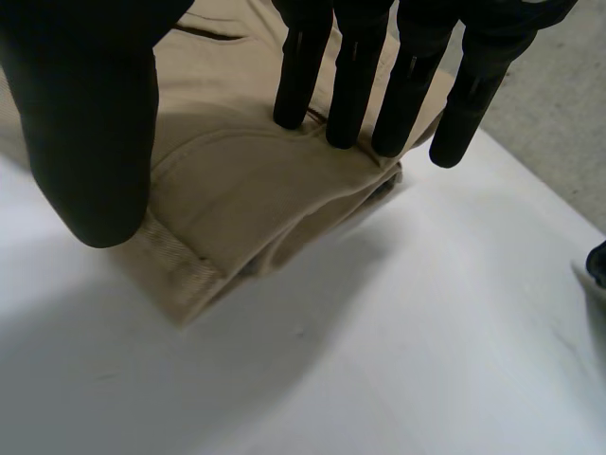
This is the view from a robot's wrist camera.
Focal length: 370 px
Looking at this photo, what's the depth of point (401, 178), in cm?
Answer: The camera is 26.8 cm from point (401, 178).
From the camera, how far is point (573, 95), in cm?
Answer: 50.3 cm or so.
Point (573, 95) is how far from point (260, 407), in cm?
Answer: I get 59.4 cm.
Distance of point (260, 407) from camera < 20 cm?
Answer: Yes.
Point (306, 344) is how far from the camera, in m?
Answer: I'd estimate 0.137 m.
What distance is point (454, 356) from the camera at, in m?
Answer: Roughly 0.173 m.
